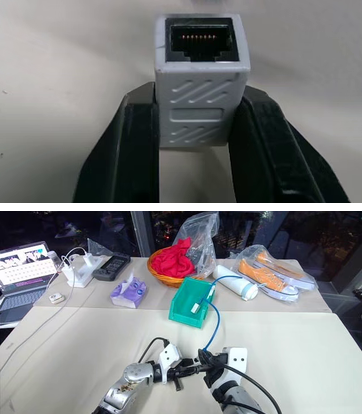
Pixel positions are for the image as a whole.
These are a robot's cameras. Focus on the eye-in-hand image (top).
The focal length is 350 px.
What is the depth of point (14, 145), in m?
0.101
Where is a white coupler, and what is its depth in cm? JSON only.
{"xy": [200, 75], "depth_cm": 7.8}
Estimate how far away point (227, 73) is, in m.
0.078
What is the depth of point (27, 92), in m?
0.115
